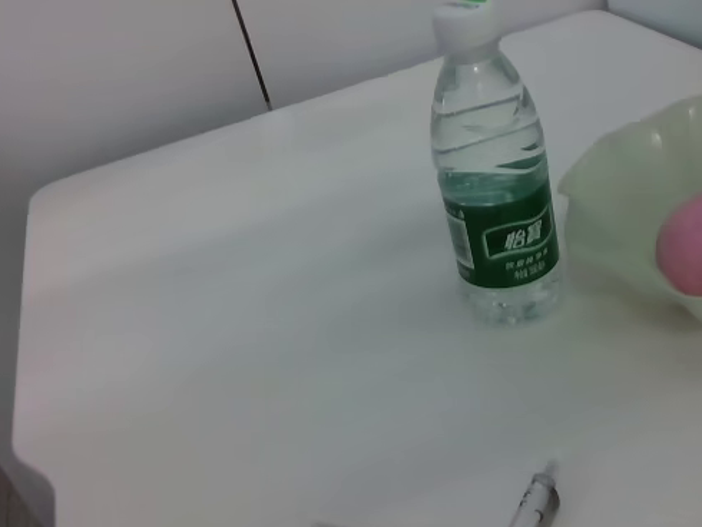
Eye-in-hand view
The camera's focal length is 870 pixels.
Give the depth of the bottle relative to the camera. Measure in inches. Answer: approximately 17.2 in
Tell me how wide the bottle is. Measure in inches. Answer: approximately 2.2 in
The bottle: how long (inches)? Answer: approximately 7.0 in
